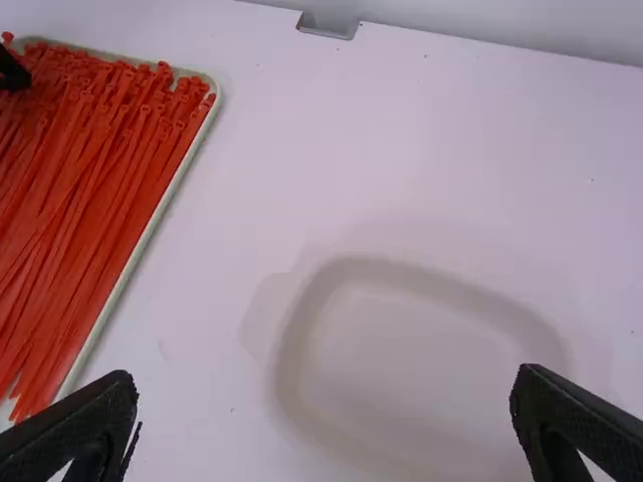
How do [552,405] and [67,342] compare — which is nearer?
[552,405]

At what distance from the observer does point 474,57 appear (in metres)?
0.39

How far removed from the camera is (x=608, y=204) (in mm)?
320

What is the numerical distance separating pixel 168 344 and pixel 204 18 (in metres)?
0.36

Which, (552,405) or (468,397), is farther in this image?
(468,397)

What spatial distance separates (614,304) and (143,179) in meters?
0.40

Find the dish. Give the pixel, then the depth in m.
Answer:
(403, 350), 0.289 m

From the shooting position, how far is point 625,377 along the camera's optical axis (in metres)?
0.27

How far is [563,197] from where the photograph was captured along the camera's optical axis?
326 millimetres

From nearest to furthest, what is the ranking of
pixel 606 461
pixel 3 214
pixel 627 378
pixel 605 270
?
pixel 606 461 < pixel 627 378 < pixel 605 270 < pixel 3 214

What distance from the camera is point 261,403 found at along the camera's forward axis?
0.28m

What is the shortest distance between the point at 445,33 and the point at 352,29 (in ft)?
0.33

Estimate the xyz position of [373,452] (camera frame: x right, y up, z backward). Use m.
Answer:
(0.034, -0.140, -0.266)

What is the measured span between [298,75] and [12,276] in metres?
0.31

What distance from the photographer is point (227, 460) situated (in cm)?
27.0

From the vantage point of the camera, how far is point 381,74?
15.33 inches

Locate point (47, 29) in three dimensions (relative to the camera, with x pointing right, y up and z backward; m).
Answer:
(-0.315, 0.247, -0.447)

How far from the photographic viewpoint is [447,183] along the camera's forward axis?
33.8cm
